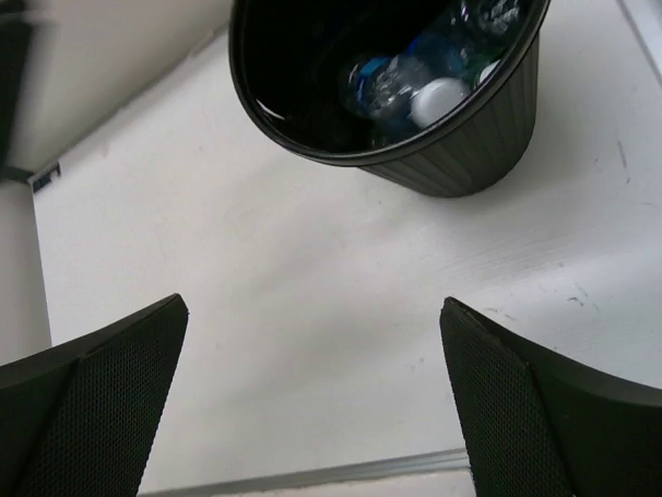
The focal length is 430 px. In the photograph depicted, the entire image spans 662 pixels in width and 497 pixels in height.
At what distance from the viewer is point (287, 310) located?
61.9 cm

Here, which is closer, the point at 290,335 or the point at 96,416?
the point at 96,416

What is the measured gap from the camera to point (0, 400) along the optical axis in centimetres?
6.7

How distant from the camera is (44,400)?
7.6 centimetres

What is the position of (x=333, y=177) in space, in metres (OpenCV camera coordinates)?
(0.004, -0.099, 0.601)

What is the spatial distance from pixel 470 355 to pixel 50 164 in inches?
42.66

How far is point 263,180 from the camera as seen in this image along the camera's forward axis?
25.93 inches

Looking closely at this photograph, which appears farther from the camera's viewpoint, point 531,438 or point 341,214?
point 341,214

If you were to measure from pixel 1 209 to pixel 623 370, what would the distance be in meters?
1.160

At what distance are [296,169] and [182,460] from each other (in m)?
0.508

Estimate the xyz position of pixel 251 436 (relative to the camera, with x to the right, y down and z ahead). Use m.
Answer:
(-0.118, 0.281, 0.632)

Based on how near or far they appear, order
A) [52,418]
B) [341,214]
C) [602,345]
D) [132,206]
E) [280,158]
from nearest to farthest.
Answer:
[52,418] → [602,345] → [341,214] → [280,158] → [132,206]

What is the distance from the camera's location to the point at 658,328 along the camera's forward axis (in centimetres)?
41.3

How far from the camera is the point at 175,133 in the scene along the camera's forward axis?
0.764 metres

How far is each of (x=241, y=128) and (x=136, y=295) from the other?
36.3cm

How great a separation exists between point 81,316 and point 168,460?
1.147 ft

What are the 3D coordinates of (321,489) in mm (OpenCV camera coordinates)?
(-12, 324, 565)

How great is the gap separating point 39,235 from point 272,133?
869 mm

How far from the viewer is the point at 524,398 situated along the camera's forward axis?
0.277ft

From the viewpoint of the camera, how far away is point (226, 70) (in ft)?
2.351

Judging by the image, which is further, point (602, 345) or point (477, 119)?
point (602, 345)

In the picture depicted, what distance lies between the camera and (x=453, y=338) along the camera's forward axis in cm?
13.2

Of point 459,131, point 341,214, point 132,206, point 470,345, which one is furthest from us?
point 132,206
